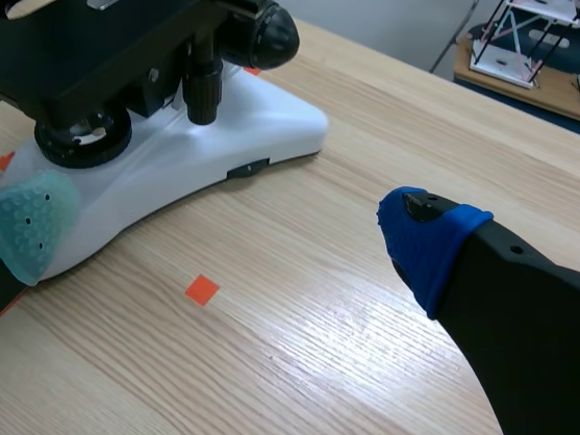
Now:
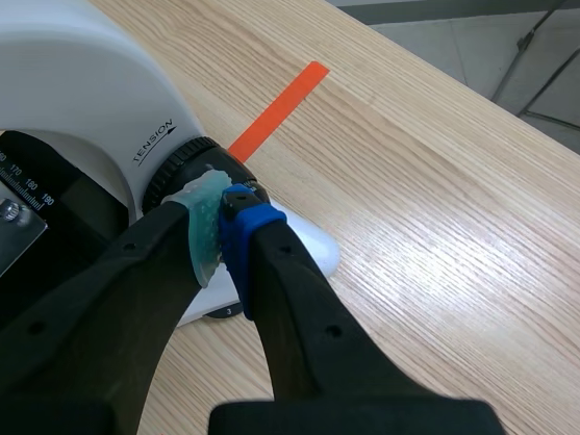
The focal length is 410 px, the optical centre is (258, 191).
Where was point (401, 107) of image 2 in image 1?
[345, 64]
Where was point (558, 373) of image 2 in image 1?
[497, 204]
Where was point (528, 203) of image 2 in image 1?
[445, 113]
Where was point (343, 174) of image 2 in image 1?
[313, 99]
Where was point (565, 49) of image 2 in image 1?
hidden
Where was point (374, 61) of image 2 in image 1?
[319, 41]
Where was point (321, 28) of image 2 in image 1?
hidden
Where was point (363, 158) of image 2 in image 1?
[326, 91]
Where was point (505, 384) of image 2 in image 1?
hidden
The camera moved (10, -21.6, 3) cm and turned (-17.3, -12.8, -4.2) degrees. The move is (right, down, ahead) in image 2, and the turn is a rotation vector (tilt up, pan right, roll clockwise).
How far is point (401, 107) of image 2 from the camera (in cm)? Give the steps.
Same point in image 1: (345, 64)
Lens distortion: small
With the camera's turn undone = (345, 64) rotated by (17.3, 12.8, 4.2) degrees = (489, -98)
Disparity in y = -98 − 107 = -205 px
Pixels from centre = -98 − 191 = -289 px
Depth = (focal length × move down − pixels from centre × move ahead) / disparity = (410 × (-21.6) − (-289) × 3) / (-205) = (-8856 − (-867)) / (-205) = -7989 / (-205) = 39.0 cm
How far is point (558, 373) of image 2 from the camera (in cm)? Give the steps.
Same point in image 1: (497, 204)
Lens distortion: too large to triangulate
Estimated depth ≈ 30.3 cm
